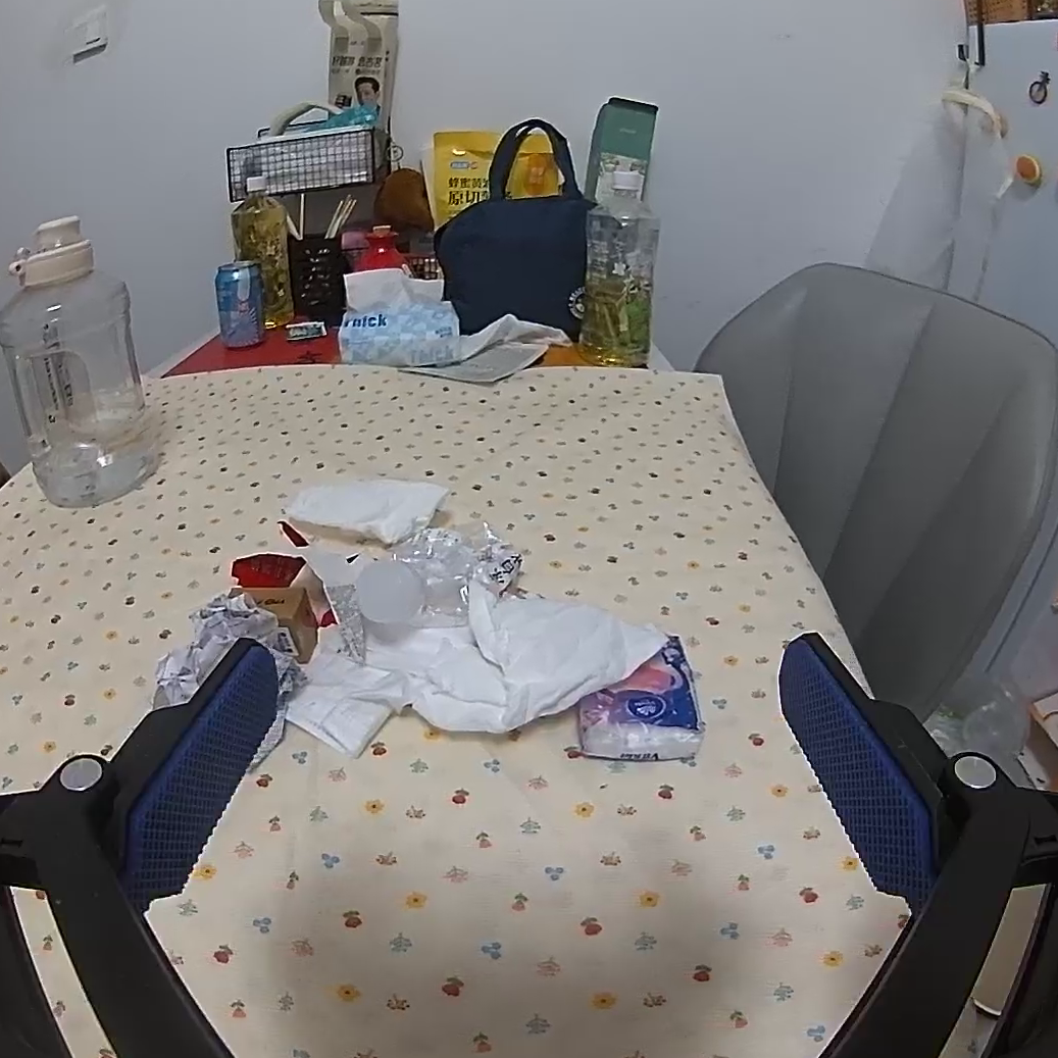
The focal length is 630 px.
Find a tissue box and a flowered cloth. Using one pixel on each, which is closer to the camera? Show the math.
Tissue box: at (391, 336), depth: about 67.8 cm
Flowered cloth: at (436, 935), depth: about 18.2 cm
Depths: 18.2 < 67.8
Closer: flowered cloth
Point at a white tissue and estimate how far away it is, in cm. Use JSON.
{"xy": [385, 510], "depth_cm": 40.3}
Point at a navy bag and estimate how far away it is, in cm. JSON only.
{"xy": [504, 253], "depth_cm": 76.0}
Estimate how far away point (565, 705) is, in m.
0.27
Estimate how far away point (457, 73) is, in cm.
93.5
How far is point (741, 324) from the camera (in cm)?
75.1
